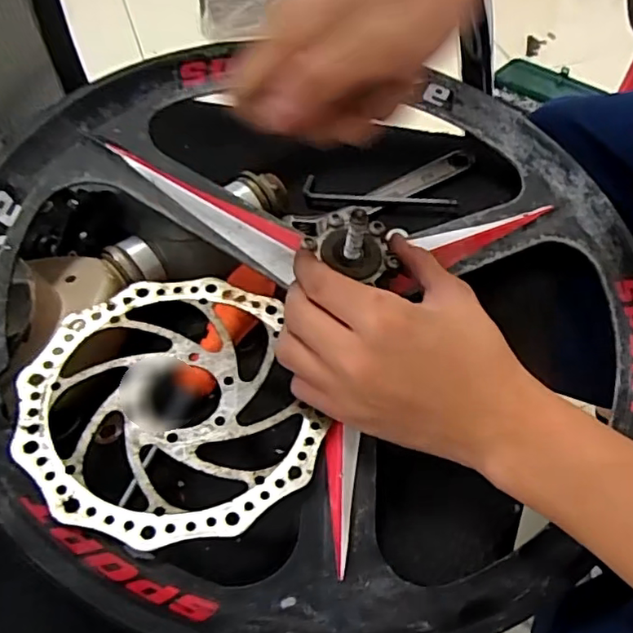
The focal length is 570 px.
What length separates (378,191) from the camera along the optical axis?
46.1 cm

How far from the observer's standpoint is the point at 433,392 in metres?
0.254

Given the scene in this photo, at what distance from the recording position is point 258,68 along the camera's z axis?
0.868 ft

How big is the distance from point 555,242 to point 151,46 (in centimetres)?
172.0

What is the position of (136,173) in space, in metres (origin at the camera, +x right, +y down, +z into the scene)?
(-0.107, -0.085, 0.383)

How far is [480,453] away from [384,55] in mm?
179

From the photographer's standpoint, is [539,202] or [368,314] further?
[539,202]

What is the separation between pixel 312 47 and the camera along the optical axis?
24.9 centimetres

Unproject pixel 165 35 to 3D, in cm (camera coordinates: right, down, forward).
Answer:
(-41.3, -78.3, 182.3)

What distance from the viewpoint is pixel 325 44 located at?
247 millimetres

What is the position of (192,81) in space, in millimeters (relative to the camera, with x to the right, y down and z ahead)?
(-81, -157, 431)

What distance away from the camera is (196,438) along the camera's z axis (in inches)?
11.40

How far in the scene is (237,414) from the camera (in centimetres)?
30.0

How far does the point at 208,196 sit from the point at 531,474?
25.3cm

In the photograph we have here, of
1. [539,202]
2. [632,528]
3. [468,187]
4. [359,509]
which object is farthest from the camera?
[468,187]

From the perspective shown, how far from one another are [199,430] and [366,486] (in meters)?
0.090

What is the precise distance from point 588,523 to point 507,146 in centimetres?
30.3

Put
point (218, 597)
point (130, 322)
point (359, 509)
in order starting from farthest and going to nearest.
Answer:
point (130, 322) → point (359, 509) → point (218, 597)

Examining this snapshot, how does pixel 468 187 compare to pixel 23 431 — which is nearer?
pixel 23 431

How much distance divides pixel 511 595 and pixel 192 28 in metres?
1.902

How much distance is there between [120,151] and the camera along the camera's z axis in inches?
15.29

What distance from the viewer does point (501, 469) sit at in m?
0.254

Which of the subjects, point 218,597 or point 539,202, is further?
point 539,202
